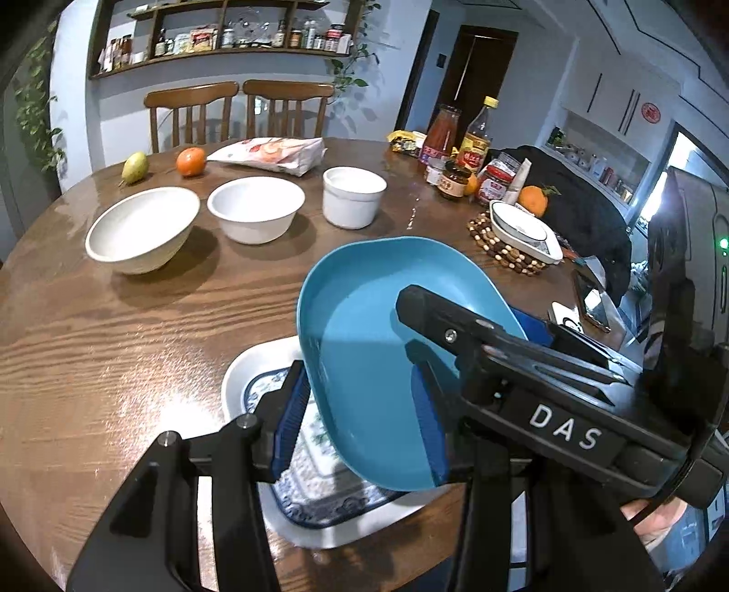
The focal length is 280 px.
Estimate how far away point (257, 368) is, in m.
0.190
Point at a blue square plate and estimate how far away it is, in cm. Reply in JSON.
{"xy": [364, 345], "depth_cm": 14.5}
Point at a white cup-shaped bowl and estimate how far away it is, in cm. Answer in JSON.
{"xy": [353, 195], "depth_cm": 32.0}
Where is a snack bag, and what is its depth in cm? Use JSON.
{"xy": [273, 152], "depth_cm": 41.9}
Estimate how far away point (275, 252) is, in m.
0.303
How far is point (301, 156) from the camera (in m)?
0.422
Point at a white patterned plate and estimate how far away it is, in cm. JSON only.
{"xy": [315, 496], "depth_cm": 14.0}
